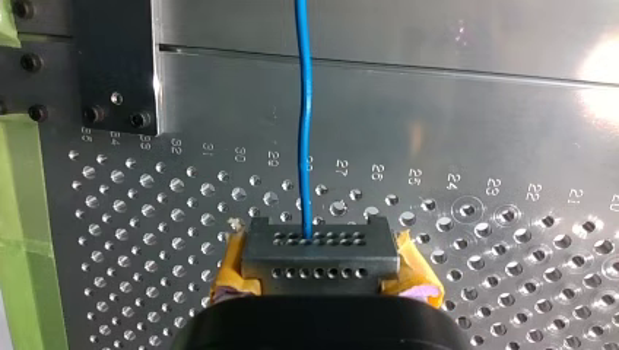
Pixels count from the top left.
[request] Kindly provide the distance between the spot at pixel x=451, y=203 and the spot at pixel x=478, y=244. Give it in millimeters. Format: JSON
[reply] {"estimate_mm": 28}
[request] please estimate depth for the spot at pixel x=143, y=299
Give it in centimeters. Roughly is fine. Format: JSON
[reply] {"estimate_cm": 30}
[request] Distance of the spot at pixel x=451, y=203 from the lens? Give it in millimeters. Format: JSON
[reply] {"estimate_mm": 238}
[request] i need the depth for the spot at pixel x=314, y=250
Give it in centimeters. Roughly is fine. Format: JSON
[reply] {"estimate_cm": 12}
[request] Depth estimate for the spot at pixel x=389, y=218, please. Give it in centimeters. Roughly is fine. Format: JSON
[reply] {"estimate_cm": 25}
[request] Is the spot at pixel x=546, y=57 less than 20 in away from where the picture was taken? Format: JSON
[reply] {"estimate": true}
